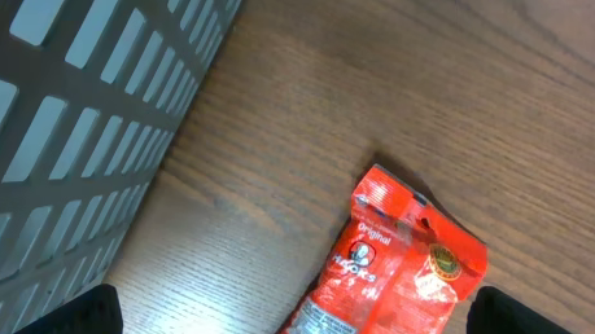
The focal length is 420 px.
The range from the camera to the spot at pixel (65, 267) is 18.9 cm.
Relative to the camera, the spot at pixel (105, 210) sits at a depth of 20.6 cm.
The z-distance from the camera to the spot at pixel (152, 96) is 19.0 cm.
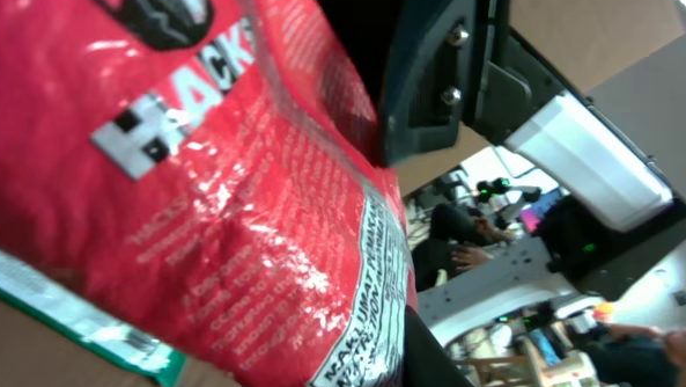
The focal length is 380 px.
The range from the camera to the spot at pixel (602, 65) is 78.0 cm.
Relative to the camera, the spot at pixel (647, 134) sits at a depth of 290.9 cm.
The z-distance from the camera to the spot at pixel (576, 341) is 234.7 cm.
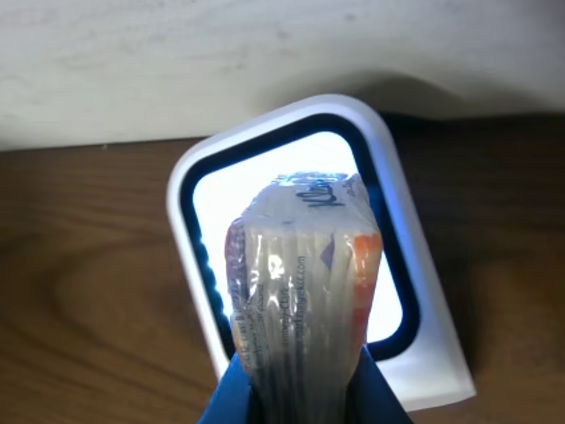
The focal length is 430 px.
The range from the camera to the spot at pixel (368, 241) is 6.6 cm.
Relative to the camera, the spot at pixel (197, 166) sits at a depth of 16.2 cm.
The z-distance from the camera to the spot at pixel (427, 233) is 21.1 cm.
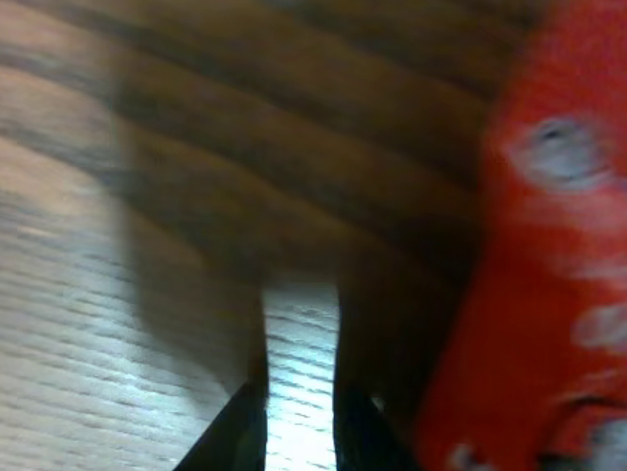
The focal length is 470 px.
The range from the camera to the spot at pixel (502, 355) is 6.9 cm.
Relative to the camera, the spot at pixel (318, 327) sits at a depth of 8.9 cm.
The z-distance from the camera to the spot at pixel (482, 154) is 7.9 cm.
